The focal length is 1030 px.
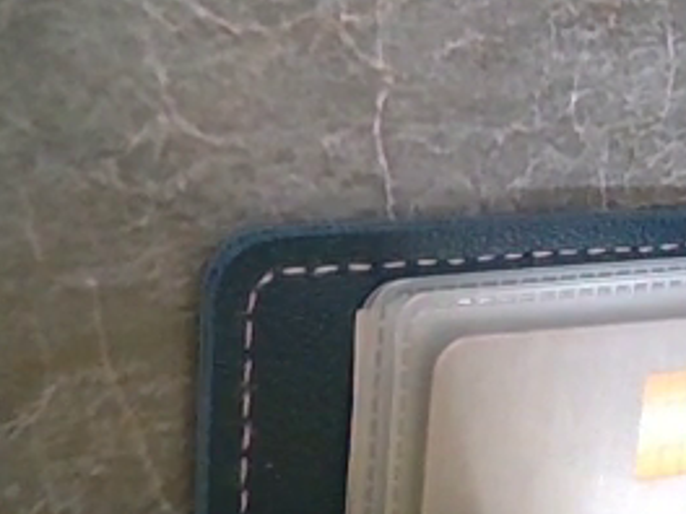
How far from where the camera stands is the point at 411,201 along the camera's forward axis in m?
0.09

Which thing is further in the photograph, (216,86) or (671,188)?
(671,188)

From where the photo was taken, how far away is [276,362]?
8.5 cm

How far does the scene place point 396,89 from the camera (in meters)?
0.08

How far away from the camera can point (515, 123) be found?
0.09m

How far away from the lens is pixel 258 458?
86 millimetres

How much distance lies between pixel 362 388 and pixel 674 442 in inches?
1.39

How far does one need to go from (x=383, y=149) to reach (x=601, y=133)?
0.074ft

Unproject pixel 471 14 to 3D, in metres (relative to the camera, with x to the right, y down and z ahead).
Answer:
(0.011, -0.020, 0.085)

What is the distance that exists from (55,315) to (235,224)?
1.5 cm

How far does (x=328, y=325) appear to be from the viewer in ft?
0.28

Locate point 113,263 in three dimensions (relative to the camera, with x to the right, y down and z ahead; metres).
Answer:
(-0.017, 0.000, 0.080)

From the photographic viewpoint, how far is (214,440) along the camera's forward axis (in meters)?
0.09

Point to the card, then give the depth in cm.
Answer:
(640, 460), 10.0 cm

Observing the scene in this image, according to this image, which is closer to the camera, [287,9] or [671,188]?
[287,9]

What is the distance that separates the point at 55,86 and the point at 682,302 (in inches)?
2.41

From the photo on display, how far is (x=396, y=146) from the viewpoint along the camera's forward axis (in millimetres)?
86
